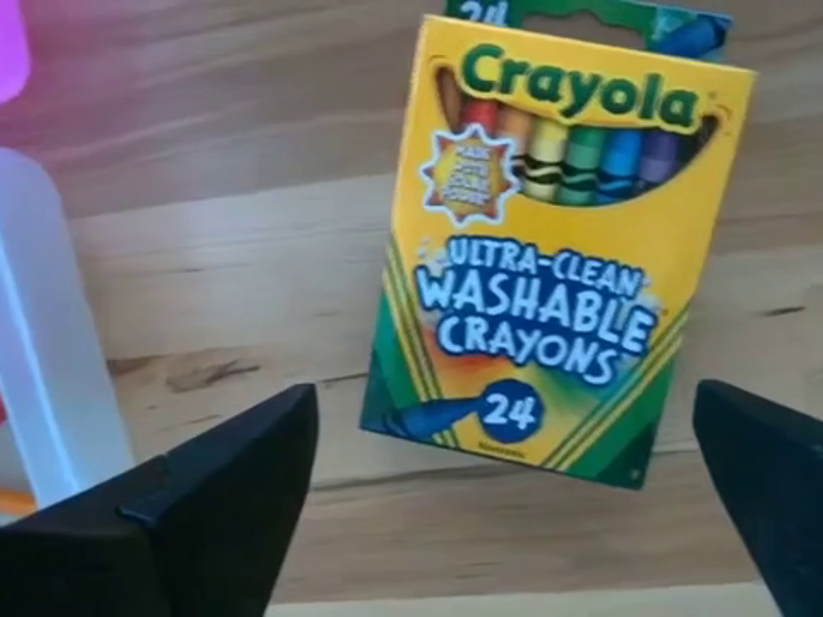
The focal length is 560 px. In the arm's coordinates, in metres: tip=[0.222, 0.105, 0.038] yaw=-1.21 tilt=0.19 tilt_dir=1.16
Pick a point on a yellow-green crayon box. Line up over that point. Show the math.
Yellow-green crayon box: pixel (571, 137)
Spot straight below the gripper: (517, 374)
Error right in the picture ≈ 0.010 m
Error up in the picture ≈ 0.052 m
Picture right, in the arm's axes = (cos(yaw), sin(yaw)) = (cos(-1.21), sin(-1.21)) = (0.353, -0.936)
Picture up, in the arm's axes = (-sin(yaw), cos(yaw)) = (0.936, 0.353)
Move = error right * picture right + error up * picture up = 0.010 * (0.353, -0.936) + 0.052 * (0.936, 0.353) = (0.052, 0.009) m
Goal = tip + move = (0.222, 0.105) + (0.052, 0.009) = (0.274, 0.114) m
Distance to move = sqrt(0.052^2 + 0.009^2) = 0.053 m
Already lined up (within 0.02 m)? 0.053 >= 0.02, so no
